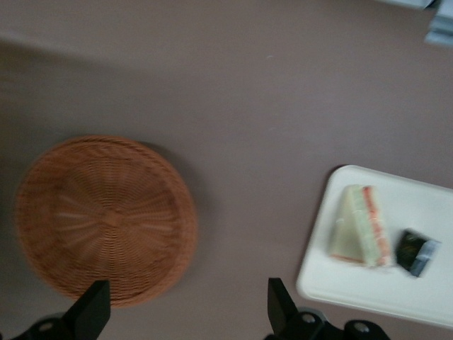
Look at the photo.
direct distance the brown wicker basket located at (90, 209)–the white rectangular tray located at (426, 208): 614mm
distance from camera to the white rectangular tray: 509mm
